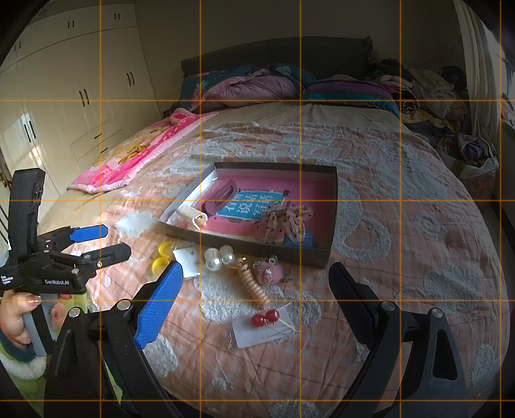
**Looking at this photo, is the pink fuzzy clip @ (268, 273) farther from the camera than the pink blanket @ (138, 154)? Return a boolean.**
False

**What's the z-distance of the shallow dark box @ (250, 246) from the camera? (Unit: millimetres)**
275 mm.

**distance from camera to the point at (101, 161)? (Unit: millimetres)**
985 mm.

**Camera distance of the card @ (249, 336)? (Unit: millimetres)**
197 mm.

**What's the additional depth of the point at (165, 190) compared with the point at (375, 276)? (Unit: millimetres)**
270 mm.

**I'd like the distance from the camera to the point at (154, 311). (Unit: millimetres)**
73 mm.

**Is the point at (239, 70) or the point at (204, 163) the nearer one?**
The point at (204, 163).

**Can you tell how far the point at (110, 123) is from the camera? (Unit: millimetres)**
1750 mm.

